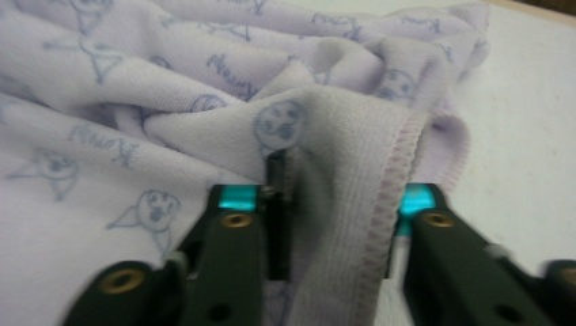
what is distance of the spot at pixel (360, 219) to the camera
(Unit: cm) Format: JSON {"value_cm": 7.6}
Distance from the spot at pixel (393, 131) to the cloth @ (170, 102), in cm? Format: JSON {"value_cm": 8.4}
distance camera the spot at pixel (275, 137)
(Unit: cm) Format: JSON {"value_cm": 10.3}
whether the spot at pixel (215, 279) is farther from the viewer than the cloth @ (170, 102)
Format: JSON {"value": false}
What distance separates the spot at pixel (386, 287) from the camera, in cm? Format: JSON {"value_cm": 9.6}
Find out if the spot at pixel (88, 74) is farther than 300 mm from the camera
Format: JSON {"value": false}
